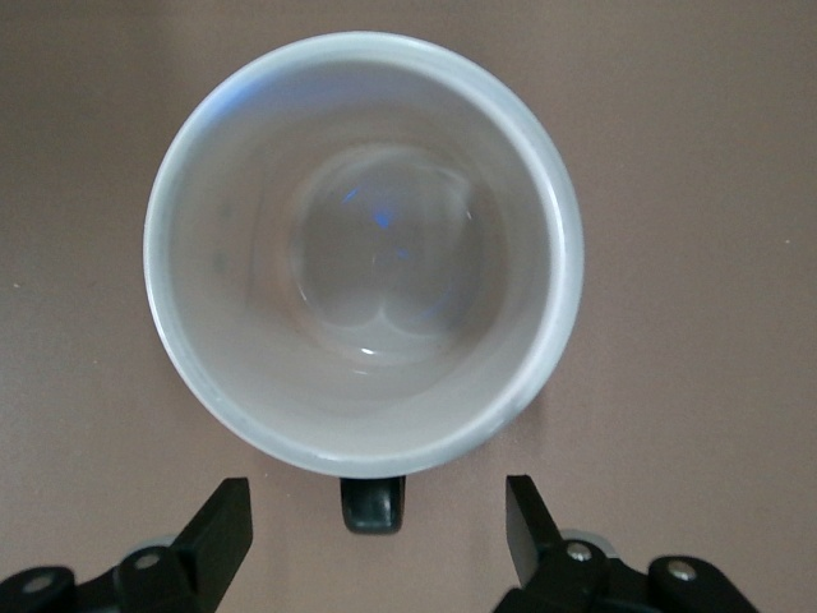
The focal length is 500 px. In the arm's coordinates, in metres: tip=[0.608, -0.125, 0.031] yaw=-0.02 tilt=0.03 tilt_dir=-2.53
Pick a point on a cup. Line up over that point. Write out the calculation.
Cup: pixel (364, 252)
Where the gripper would land: (379, 488)
Error right in the image: about -0.007 m
Error up in the image: about 0.077 m
Image right, in the arm's axes = (cos(yaw), sin(yaw)) = (cos(-0.02), sin(-0.02)) = (1.000, -0.020)
Image up, in the arm's axes = (-sin(yaw), cos(yaw)) = (0.020, 1.000)
Move = error right * image right + error up * image up = -0.007 * (1.000, -0.020) + 0.077 * (0.020, 1.000) = (-0.005, 0.077) m
New position = tip + move = (0.608, -0.125) + (-0.005, 0.077) = (0.603, -0.048) m
Distance to move = sqrt((-0.005)^2 + 0.077^2) = 0.077 m
Lined up before the move (within 0.02 m)? 0.077 >= 0.02, so no
